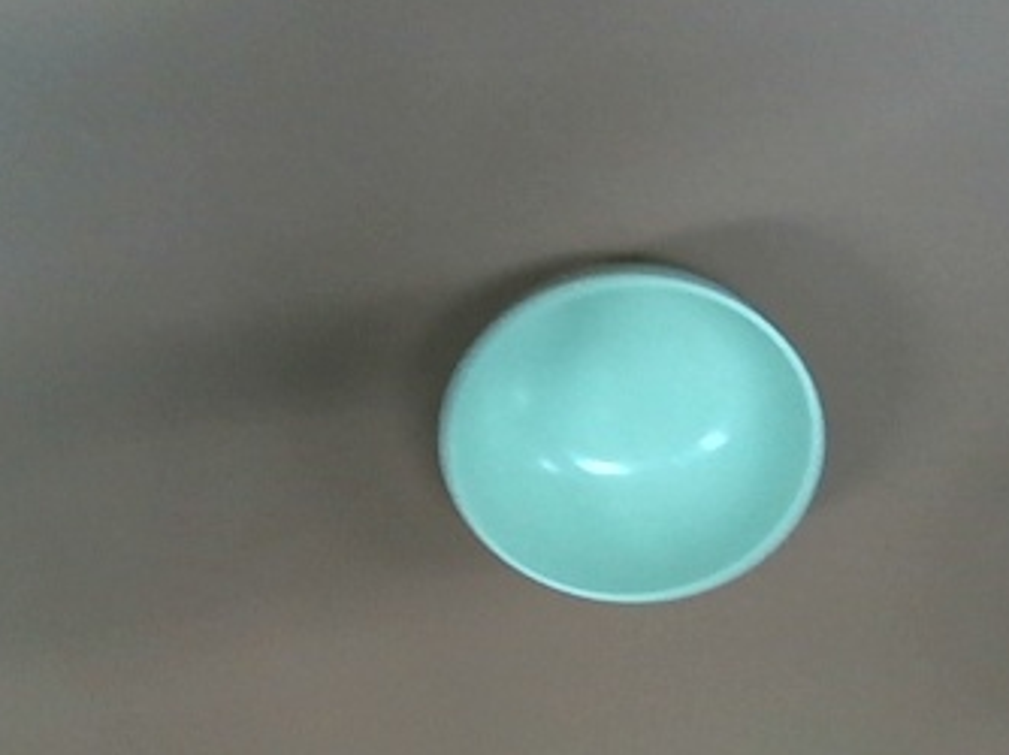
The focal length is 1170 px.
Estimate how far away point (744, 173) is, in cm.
42.1
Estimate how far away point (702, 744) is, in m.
0.562
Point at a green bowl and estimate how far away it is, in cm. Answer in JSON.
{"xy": [635, 427], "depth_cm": 46.6}
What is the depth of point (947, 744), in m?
0.559
